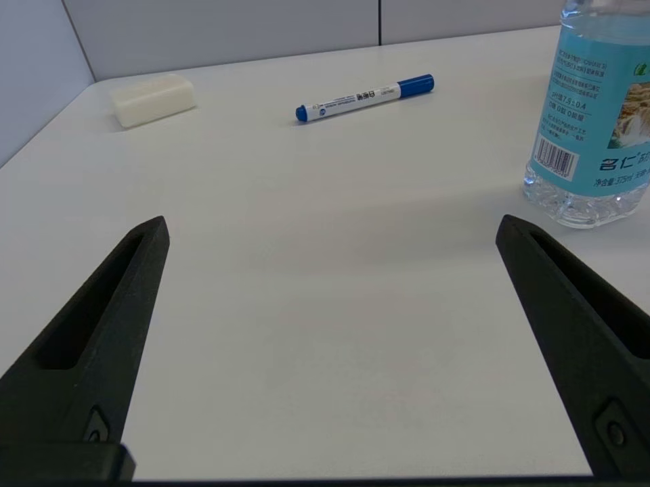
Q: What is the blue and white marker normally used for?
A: Writing or drawing
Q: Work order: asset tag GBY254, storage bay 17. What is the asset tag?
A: The asset tag is GBY254.
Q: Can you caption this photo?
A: A gripper's two dark jaws reach over a white table holding a few everyday items.
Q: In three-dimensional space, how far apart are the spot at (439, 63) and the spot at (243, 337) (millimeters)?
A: 428 millimeters
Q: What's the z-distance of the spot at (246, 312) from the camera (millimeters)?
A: 240 millimeters
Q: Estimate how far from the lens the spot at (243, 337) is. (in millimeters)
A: 226 millimeters
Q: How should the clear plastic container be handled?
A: Grip it gently around the sides so the thin plastic doesn't get crushed.
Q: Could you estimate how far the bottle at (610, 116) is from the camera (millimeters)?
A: 224 millimeters
